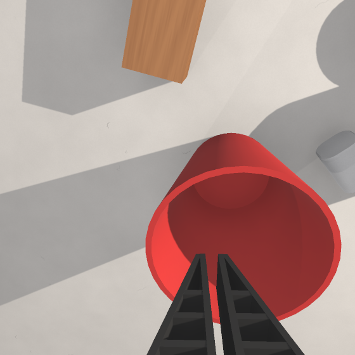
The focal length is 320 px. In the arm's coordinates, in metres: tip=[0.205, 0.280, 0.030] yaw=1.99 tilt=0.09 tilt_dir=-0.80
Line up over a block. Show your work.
Block: at (162, 37)
Where the gripper would land: (212, 157)
Offset right in the image ~ -0.031 m
Offset up in the image ~ 0.082 m
Image right, in the arm's axes = (cos(yaw), sin(yaw)) = (cos(1.99), sin(1.99)) = (-0.407, 0.913)
Image up, in the arm's axes = (-sin(yaw), cos(yaw)) = (-0.913, -0.407)
Move = offset right * image right + offset up * image up = -0.031 * (-0.407, 0.913) + 0.082 * (-0.913, -0.407) = (-0.062, -0.062) m
Goal = tip + move = (0.205, 0.280) + (-0.062, -0.062) = (0.143, 0.218) m
Length of the move = sqrt((-0.062)**2 + (-0.062)**2) = 0.088 m
Lined up to begin with (within 0.02 m)? 0.088 >= 0.02, so no
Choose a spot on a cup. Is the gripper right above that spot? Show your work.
Cup: at (245, 226)
Where the gripper would land: (212, 157)
Offset right in the image ~ 0.027 m
Offset up in the image ~ -0.044 m
Image right, in the arm's axes = (cos(yaw), sin(yaw)) = (cos(1.99), sin(1.99)) = (-0.407, 0.913)
Image up, in the arm's axes = (-sin(yaw), cos(yaw)) = (-0.913, -0.407)
Move = offset right * image right + offset up * image up = 0.027 * (-0.407, 0.913) + (-0.044) * (-0.913, -0.407) = (0.029, 0.043) m
Goal = tip + move = (0.205, 0.280) + (0.029, 0.043) = (0.234, 0.323) m
Length of the move = sqrt(0.029**2 + 0.043**2) = 0.052 m
Lined up (within 0.02 m)? 0.052 >= 0.02, so no
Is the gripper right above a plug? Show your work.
Plug: at (339, 159)
Where the gripper would land: (212, 157)
Offset right in the image ~ 0.081 m
Offset up in the image ~ 0.011 m
Image right, in the arm's axes = (cos(yaw), sin(yaw)) = (cos(1.99), sin(1.99)) = (-0.407, 0.913)
Image up, in the arm's axes = (-sin(yaw), cos(yaw)) = (-0.913, -0.407)
Move = offset right * image right + offset up * image up = 0.081 * (-0.407, 0.913) + 0.011 * (-0.913, -0.407) = (-0.043, 0.069) m
Goal = tip + move = (0.205, 0.280) + (-0.043, 0.069) = (0.162, 0.349) m
Length of the move = sqrt((-0.043)**2 + 0.069**2) = 0.081 m
Lined up (within 0.02 m)? 0.081 >= 0.02, so no
